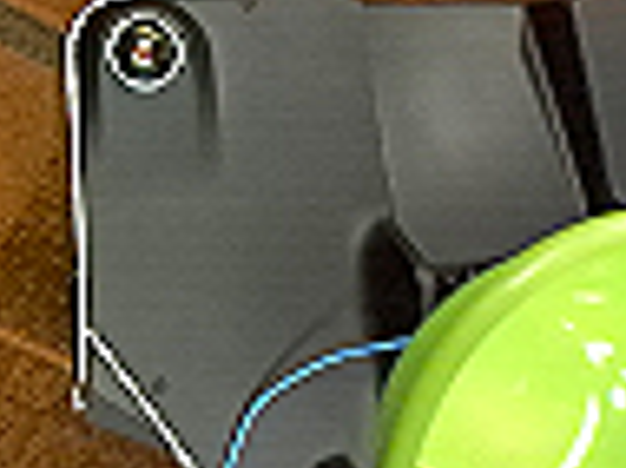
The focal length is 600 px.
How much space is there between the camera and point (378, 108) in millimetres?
486

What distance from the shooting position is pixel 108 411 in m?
0.39

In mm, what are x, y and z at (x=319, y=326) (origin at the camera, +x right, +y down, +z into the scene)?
(4, 66, 432)

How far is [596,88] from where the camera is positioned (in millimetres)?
549

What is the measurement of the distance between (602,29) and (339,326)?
1.208 feet

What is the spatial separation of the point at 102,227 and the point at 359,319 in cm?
19.5

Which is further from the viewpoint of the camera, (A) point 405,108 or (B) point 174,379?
(A) point 405,108

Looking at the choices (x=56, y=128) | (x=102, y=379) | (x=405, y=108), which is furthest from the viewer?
(x=56, y=128)

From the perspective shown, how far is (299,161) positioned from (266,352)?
143 mm

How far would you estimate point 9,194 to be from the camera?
0.65 meters

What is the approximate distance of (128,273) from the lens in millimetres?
405

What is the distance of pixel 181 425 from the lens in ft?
1.31

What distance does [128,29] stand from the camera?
423 mm

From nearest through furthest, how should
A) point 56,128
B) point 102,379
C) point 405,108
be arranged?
point 102,379
point 405,108
point 56,128

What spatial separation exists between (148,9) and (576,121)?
1.244 feet

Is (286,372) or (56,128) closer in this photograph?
(286,372)

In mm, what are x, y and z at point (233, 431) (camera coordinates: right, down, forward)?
(-54, 135, 407)

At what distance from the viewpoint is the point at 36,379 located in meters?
0.65

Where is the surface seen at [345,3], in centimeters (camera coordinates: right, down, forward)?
(2.5, -18.4, 47.7)

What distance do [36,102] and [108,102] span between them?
0.30m

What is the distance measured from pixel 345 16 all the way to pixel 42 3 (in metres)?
0.40

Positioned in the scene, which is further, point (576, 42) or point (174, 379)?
point (576, 42)

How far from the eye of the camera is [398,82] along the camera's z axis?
1.637 feet
